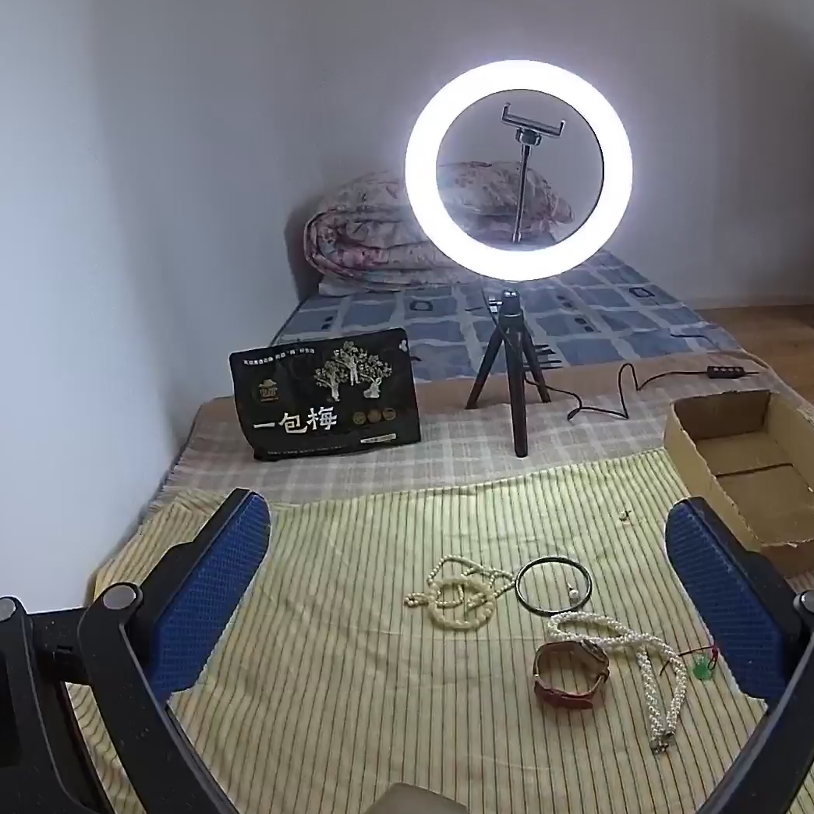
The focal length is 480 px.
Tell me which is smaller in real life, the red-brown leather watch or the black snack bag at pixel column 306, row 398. red-brown leather watch
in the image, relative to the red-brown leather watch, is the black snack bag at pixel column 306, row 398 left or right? left
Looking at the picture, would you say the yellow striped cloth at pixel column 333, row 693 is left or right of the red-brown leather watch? left
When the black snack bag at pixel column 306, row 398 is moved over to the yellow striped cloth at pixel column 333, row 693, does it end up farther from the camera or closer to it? closer
